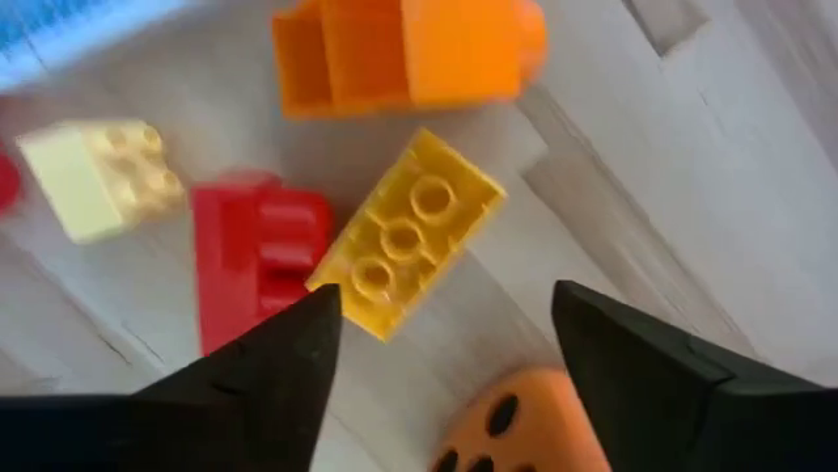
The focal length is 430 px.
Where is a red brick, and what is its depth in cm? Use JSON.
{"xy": [249, 268], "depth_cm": 13.2}
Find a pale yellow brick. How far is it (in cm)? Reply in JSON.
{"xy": [100, 184], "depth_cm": 12.6}
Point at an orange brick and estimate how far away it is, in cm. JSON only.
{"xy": [407, 49], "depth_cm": 8.6}
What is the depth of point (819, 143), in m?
0.141
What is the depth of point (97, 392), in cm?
18.5
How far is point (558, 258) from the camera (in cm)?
15.7
